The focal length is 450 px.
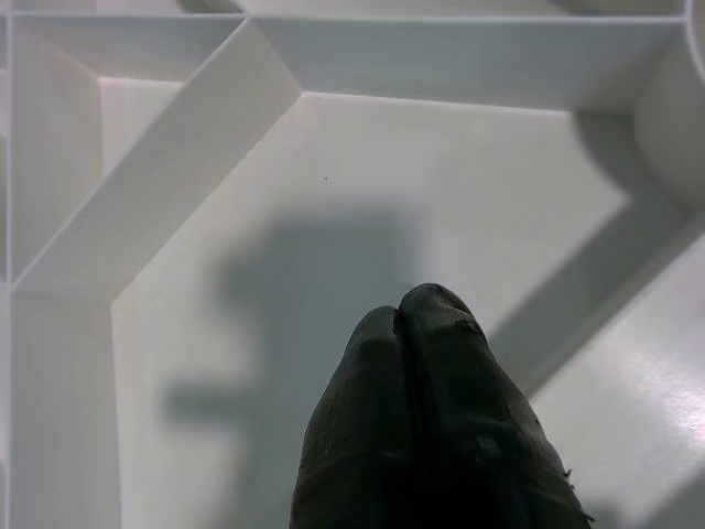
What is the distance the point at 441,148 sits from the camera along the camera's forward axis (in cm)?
14.4

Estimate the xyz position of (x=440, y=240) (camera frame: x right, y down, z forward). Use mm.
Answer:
(26, -7, 141)

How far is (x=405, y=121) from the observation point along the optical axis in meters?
0.152

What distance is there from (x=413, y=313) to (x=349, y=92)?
109mm

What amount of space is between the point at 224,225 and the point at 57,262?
0.203 feet

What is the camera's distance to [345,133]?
0.161 m

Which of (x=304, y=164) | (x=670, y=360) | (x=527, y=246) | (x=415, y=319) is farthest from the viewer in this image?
(x=304, y=164)

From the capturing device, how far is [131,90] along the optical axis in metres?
0.215

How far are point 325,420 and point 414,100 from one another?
4.73 inches

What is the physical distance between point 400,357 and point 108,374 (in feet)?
0.515

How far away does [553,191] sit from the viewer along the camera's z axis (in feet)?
0.438

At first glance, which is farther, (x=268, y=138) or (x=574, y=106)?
(x=268, y=138)

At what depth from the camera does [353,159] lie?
0.157 metres

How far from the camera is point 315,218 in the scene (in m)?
0.160

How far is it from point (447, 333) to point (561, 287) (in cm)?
7.0

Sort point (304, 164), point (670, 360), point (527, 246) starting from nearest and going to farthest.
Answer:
point (670, 360), point (527, 246), point (304, 164)

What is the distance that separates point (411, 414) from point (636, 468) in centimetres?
7.8

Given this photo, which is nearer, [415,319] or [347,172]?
[415,319]

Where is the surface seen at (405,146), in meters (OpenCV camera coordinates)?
(0.016, -0.039, 0.150)

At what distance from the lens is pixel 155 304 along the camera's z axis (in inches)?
7.25

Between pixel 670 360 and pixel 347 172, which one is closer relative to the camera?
pixel 670 360

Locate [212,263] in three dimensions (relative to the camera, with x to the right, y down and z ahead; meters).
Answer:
(-0.058, 0.001, 0.178)

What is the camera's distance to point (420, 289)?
97 mm
